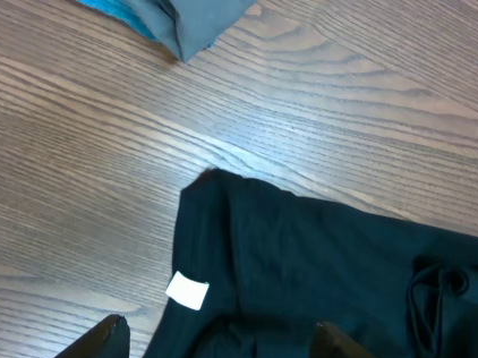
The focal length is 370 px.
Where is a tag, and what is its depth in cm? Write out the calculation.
Location: (188, 291)
Edges: (169, 284), (204, 298)
Size in pixels = √((204 − 169)² + (298 − 284)²) = 38 px
Real size ≈ 3.4 cm
Depth = focal length × real size ÷ size in pixels = 370 × 3.4 ÷ 38 = 33.1 cm
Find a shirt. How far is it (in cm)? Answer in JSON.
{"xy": [346, 282], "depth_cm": 35.6}
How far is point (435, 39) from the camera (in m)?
0.36
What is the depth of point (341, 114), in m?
0.34
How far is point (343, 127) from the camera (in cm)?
34.7
